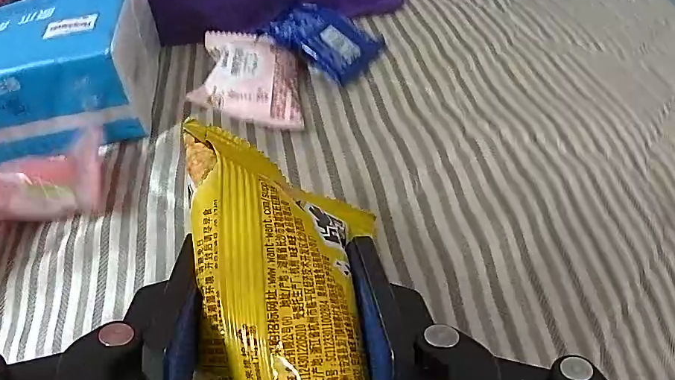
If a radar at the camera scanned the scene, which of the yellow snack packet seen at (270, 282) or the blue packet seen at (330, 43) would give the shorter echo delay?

The yellow snack packet

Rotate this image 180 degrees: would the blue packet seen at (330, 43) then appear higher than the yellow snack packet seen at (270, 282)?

No

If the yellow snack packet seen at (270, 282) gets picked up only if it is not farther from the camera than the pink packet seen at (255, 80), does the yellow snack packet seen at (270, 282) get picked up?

Yes

